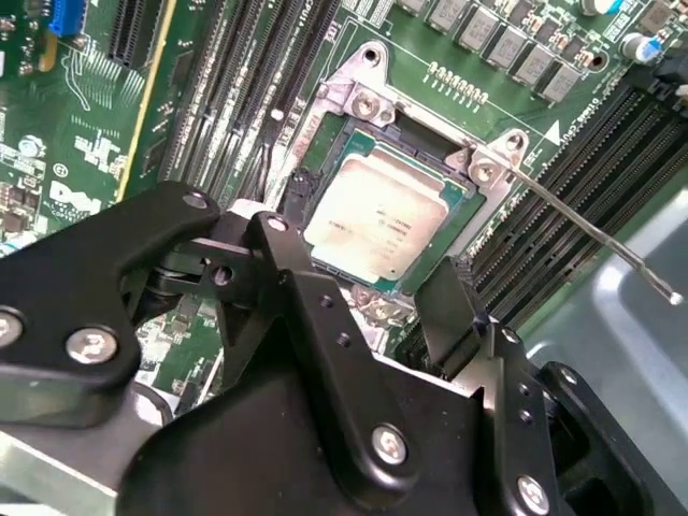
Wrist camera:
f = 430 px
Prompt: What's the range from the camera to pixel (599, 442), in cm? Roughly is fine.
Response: Approximately 10 centimeters

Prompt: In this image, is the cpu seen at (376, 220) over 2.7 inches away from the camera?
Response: Yes

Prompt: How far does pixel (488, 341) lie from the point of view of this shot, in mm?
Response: Approximately 115 millimeters

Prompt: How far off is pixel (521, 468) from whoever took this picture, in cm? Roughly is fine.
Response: Approximately 7 centimeters

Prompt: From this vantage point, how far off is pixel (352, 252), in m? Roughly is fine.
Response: Approximately 0.16 meters

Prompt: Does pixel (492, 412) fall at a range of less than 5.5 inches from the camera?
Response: Yes

